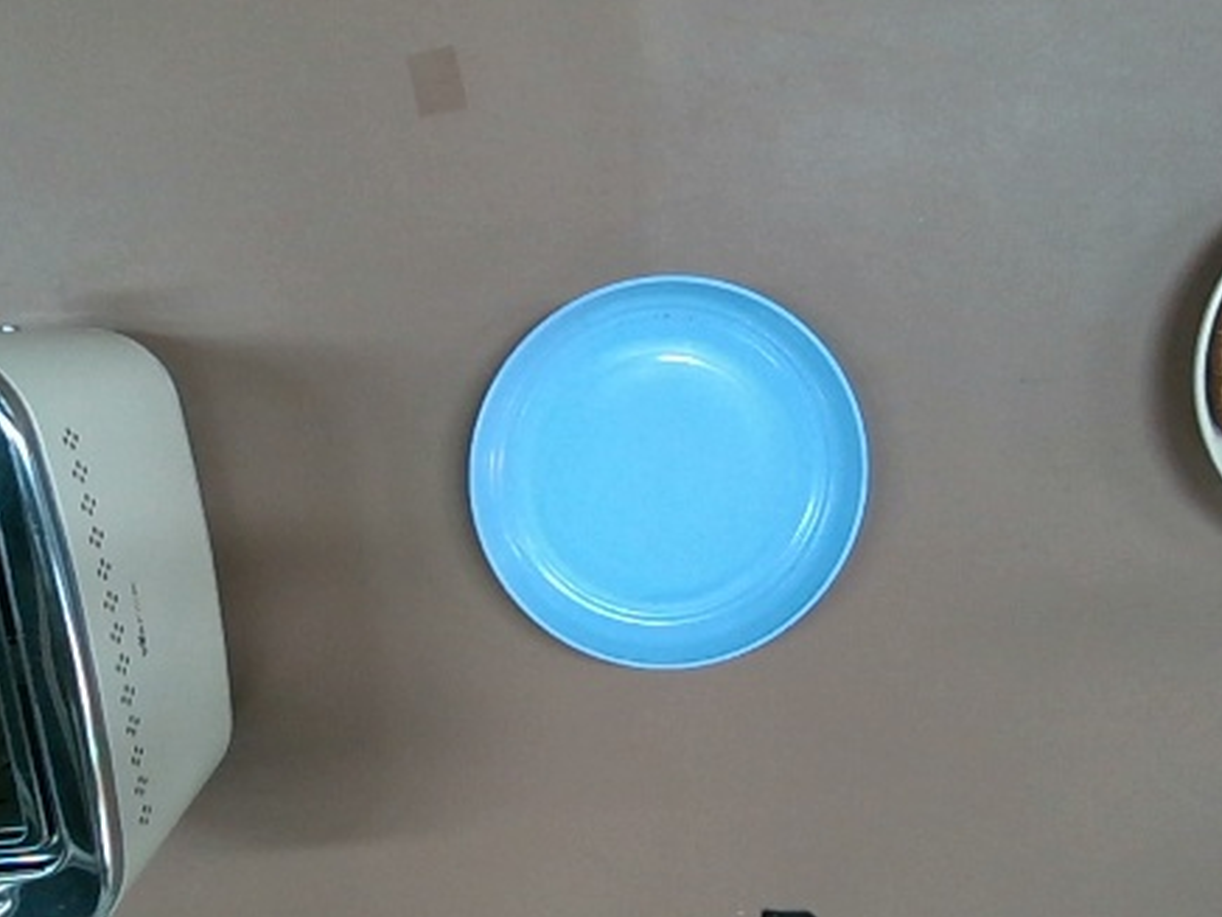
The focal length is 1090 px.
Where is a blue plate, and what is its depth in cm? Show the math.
Location: (668, 436)
Opposite edges: (472, 471), (867, 471)
Apparent span = 867 - 472 = 395 px
Physical span ≈ 19.8 cm
Depth = focal length * physical span / apparent span = 1090 * 19.8 / 395 = 54.6 cm
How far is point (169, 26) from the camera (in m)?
0.53
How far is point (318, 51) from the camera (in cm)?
53.0
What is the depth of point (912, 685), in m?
0.58
